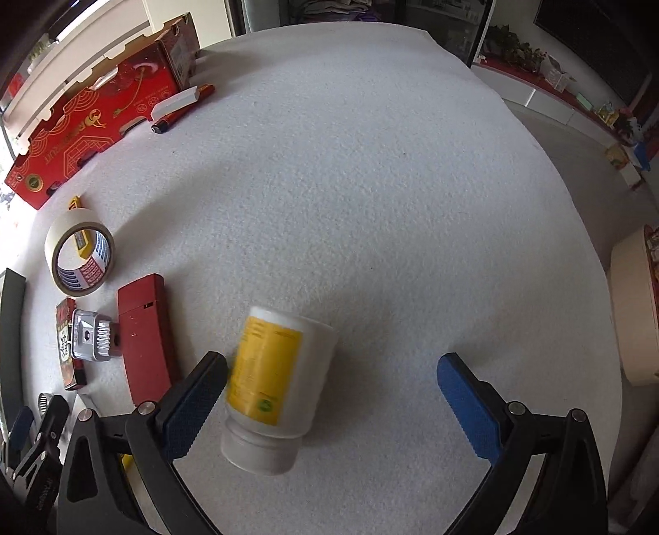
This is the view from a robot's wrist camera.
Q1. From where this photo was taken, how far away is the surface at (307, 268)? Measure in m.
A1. Approximately 0.124 metres.

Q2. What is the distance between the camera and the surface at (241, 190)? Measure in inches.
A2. Approximately 5.5 inches.

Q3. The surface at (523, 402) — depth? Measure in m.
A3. Approximately 0.101 metres.

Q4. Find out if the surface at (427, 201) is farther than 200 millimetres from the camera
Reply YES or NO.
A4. NO.

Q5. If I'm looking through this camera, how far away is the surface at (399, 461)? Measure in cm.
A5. Approximately 9.5 centimetres.

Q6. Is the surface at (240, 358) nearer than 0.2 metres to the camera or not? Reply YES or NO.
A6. YES.

